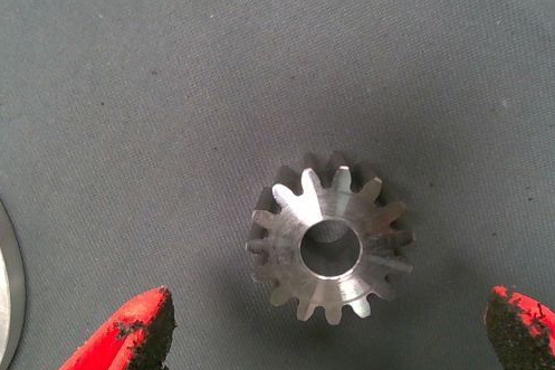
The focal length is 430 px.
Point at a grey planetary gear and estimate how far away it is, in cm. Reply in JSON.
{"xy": [326, 249], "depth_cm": 12.3}
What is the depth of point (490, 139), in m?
0.121
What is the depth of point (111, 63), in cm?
11.9
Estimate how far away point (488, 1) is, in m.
0.112
